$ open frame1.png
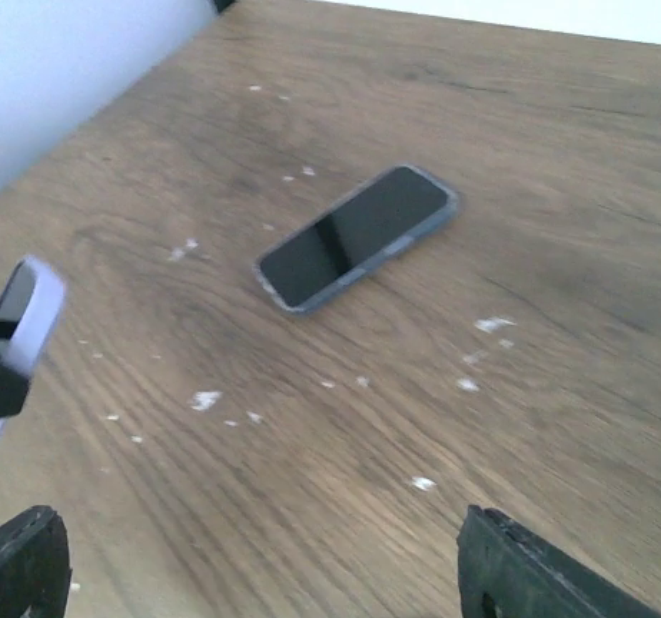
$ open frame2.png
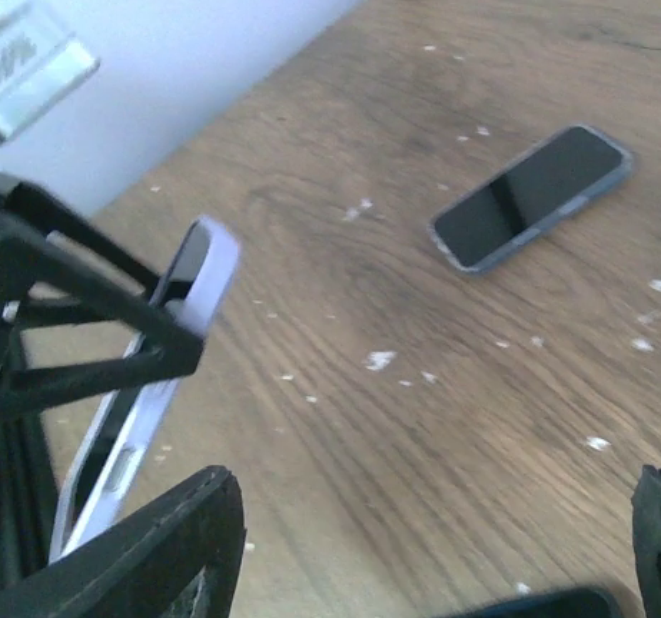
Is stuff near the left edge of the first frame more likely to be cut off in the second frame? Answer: No
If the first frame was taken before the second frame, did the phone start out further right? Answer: No
